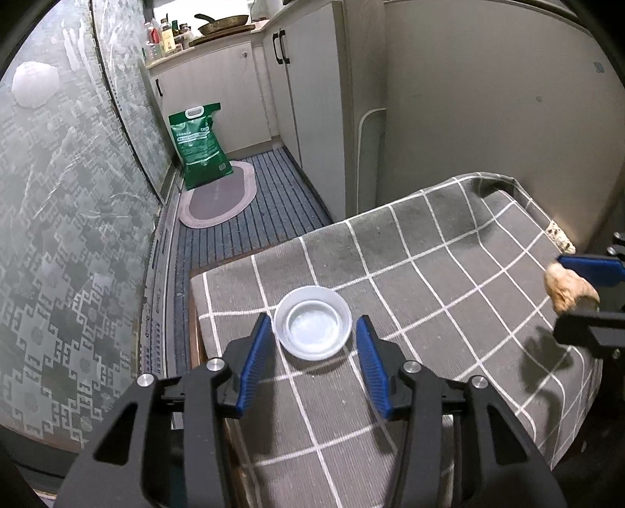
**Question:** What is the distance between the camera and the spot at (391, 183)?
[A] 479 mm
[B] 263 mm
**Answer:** A

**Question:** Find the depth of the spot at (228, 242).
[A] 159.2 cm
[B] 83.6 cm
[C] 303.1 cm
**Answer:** B

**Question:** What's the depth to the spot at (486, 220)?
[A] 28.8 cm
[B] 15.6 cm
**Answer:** B

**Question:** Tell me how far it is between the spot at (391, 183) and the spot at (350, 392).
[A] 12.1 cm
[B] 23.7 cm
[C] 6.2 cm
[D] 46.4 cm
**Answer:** D

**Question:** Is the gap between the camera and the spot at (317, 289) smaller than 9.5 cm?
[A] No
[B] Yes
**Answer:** A

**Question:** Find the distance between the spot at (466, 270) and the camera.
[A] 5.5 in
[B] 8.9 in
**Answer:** A

